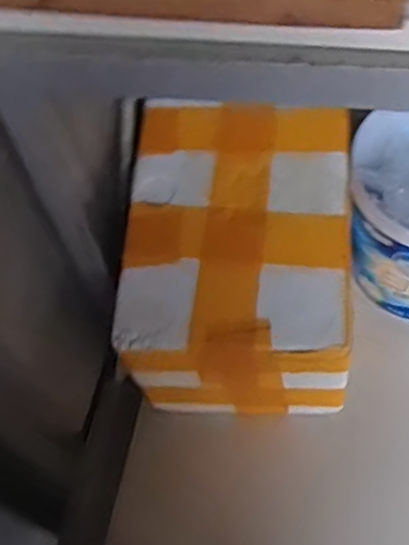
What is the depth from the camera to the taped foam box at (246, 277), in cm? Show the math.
Edges: (228, 103), (228, 412)
Physical size across the line of sight ≈ 26.7 cm
Size in pixels = 412 - 103 = 309 px
Focal length ≈ 740 px
Distance from the camera = focal length × physical size / size in pixels = 740 × 26.7 / 309 = 63.9 cm
